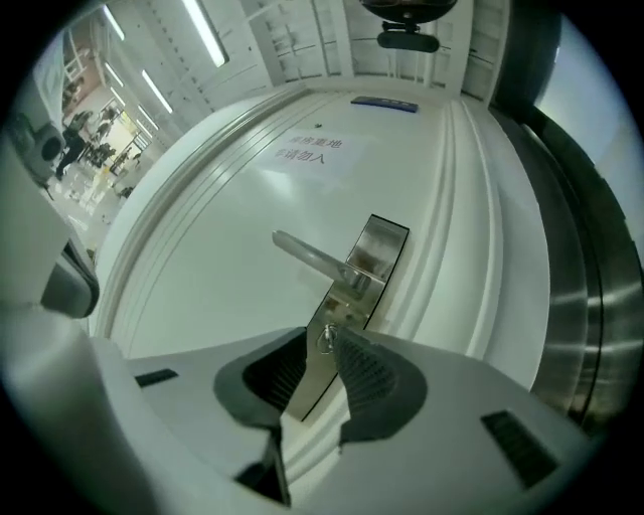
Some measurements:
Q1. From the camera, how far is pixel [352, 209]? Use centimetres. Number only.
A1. 26.2

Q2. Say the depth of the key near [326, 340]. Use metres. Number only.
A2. 0.181

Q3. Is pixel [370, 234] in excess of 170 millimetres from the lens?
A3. Yes.

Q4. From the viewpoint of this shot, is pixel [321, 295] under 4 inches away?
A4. No.

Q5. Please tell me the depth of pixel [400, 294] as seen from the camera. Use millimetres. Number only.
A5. 172

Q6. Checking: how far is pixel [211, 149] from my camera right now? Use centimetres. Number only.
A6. 49.8

